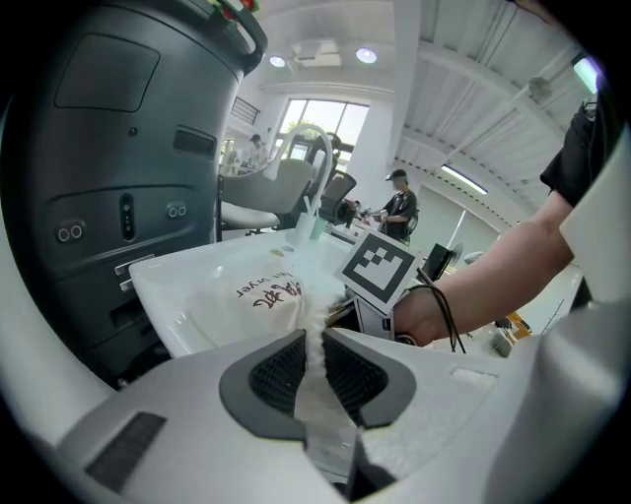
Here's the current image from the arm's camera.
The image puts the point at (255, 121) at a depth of 192.9 inches.
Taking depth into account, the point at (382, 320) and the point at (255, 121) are 308.7 inches apart.
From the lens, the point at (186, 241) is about 13.0 inches away.
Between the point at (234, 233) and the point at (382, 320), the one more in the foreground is the point at (382, 320).
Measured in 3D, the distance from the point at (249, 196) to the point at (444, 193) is 229.9 inches.
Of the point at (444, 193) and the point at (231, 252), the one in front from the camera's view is the point at (231, 252).
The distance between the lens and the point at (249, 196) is 23.7 inches.
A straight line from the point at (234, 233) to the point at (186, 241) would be 17.3 inches long.
